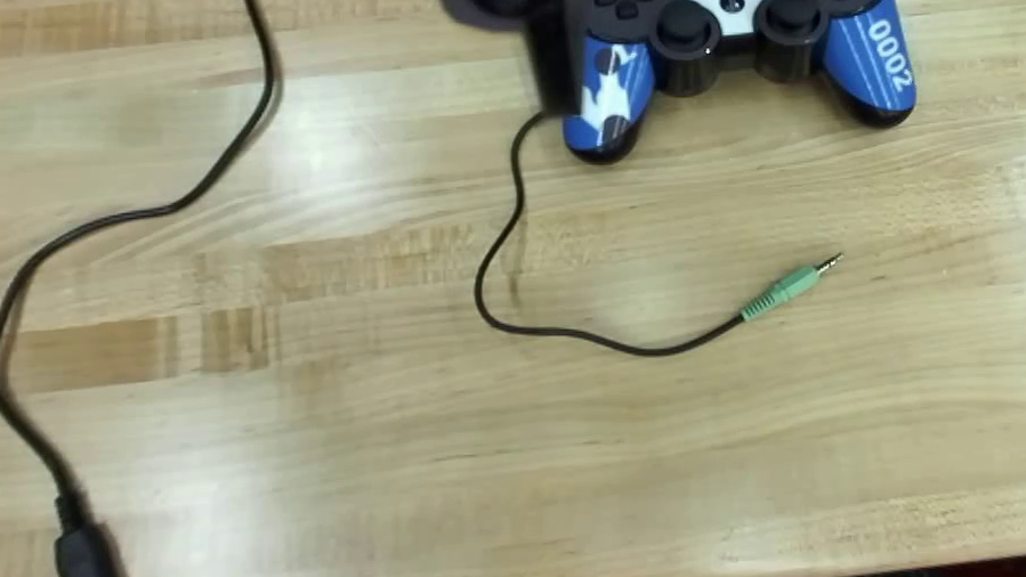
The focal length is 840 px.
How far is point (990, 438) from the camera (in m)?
0.278
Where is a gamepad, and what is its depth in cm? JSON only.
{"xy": [783, 10], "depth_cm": 29.7}
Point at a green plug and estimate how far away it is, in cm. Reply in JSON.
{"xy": [798, 282], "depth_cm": 29.3}
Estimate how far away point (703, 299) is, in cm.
29.4
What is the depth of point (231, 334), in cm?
29.0
